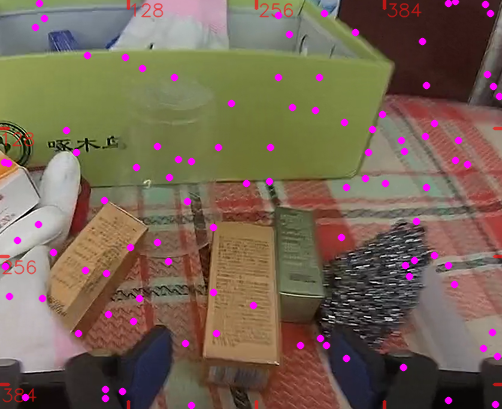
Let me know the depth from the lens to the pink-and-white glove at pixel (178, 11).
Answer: 30.5 centimetres
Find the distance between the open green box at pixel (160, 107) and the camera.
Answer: 19.3 centimetres
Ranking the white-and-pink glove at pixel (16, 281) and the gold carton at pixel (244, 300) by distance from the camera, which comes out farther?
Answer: The gold carton
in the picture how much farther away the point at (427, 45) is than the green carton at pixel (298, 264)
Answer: 22.2 centimetres
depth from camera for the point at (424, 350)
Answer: 21.0 centimetres
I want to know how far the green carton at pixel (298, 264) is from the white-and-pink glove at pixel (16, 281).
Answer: 12.8 centimetres
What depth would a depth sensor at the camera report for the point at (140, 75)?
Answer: 22.0 centimetres
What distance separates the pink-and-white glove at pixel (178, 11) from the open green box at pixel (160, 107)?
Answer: 15.0 centimetres
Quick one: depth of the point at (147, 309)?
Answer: 20.4 centimetres
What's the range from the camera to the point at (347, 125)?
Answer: 27.5 centimetres
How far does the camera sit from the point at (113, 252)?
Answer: 18.9 centimetres
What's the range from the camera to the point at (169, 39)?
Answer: 29.5 centimetres
